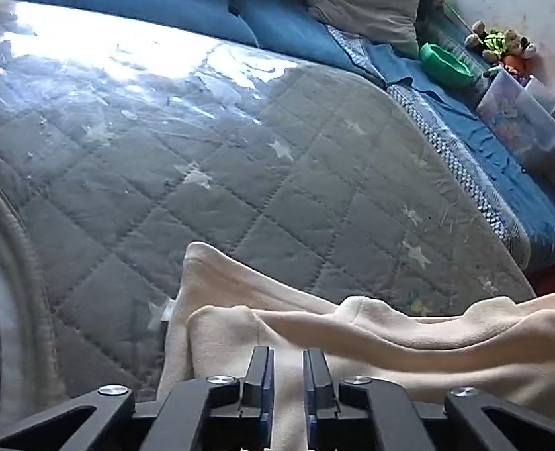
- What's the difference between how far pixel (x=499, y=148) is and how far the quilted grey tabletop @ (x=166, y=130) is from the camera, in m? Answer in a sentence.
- Relative to the camera, pixel (x=499, y=148) is deeper than the quilted grey tabletop @ (x=166, y=130) by 1.48 m.
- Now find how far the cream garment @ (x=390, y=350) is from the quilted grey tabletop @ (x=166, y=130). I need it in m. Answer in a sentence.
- distance from the quilted grey tabletop @ (x=166, y=130) to the cream garment @ (x=390, y=350) is roughly 0.23 m
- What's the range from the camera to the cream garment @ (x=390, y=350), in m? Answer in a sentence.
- The distance from the camera to the cream garment @ (x=390, y=350) comes out to 0.23 m.
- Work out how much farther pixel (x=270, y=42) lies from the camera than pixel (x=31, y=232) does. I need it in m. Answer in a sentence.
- The distance from the camera to pixel (x=270, y=42) exceeds that to pixel (x=31, y=232) by 1.24 m.
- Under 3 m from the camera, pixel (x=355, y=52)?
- Yep.
